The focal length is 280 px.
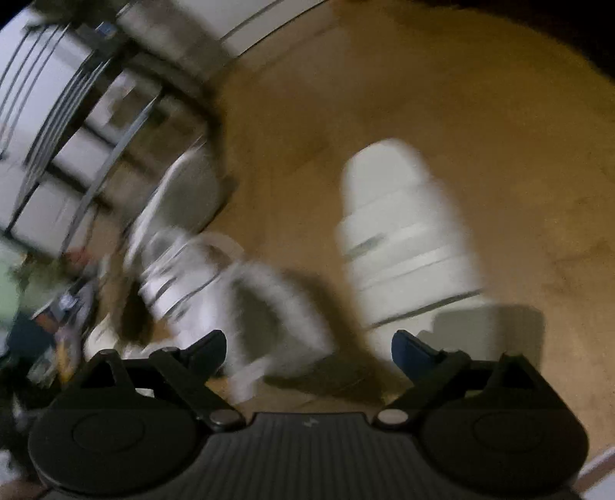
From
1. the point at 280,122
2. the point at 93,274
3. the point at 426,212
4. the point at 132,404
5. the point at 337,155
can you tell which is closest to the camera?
the point at 132,404

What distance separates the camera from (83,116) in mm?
674

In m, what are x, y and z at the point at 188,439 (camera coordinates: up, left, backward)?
(-0.035, 0.024, -0.046)

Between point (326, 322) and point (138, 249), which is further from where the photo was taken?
point (138, 249)

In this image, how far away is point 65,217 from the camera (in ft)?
3.753

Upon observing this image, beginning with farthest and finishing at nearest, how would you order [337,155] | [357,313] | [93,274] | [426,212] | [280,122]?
[93,274] → [280,122] → [337,155] → [357,313] → [426,212]

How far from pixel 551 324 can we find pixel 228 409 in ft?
0.730

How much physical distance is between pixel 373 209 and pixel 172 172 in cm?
33.7

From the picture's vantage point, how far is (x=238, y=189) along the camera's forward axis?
48.2 centimetres

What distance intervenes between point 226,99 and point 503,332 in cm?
96.3

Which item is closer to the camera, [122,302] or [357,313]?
[357,313]

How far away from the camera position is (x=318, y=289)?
294 millimetres

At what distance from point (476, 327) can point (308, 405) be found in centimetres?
16.1

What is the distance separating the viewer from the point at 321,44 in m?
0.634

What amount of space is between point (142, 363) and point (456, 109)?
0.390 meters

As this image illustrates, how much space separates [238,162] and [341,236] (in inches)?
13.04

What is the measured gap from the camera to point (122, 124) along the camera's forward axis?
42.41 inches

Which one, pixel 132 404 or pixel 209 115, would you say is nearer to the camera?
pixel 132 404

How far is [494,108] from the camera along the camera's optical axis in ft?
0.840

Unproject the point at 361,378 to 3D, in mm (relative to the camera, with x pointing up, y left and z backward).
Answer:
(-98, -44, -227)

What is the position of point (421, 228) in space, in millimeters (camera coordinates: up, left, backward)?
(24, -79, -190)

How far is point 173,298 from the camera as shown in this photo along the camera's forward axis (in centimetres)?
33.0

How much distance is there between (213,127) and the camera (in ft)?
2.251
